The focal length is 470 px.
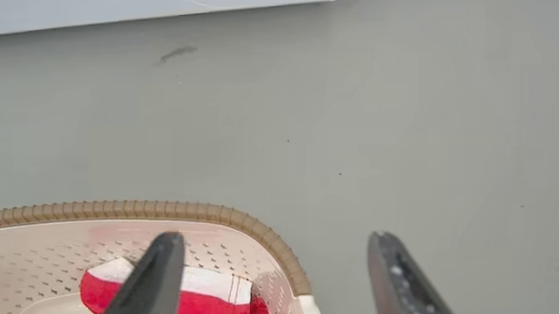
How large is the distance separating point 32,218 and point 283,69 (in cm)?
31.9

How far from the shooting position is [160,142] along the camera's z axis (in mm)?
506

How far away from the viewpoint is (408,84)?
0.517 m

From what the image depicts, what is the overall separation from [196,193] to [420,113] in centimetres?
24.4

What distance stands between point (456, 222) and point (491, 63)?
187 millimetres

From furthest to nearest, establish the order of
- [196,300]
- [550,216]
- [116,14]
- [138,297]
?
[116,14]
[550,216]
[196,300]
[138,297]

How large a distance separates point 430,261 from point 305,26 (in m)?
0.299

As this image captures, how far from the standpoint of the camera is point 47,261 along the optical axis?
36.0 cm

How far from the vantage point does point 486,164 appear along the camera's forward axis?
0.469 meters

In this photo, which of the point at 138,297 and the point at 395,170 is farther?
the point at 395,170

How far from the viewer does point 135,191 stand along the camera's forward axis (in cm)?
48.1

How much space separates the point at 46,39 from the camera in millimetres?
577

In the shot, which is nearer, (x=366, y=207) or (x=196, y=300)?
(x=196, y=300)

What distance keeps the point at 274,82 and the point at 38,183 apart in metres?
0.275

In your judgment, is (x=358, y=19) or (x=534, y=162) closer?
(x=534, y=162)

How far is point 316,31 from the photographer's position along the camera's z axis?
557 mm

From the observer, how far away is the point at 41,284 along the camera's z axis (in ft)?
1.281

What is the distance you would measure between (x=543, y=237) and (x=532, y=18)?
0.254 m

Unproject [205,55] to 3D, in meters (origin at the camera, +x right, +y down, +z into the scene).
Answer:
(-0.085, -0.114, 0.553)

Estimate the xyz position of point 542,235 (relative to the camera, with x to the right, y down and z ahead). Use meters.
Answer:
(0.241, 0.072, 0.431)

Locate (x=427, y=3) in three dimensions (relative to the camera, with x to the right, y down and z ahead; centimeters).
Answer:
(16.7, -17.2, 56.3)

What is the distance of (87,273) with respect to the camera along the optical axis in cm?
37.1

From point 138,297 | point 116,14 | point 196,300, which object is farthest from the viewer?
point 116,14
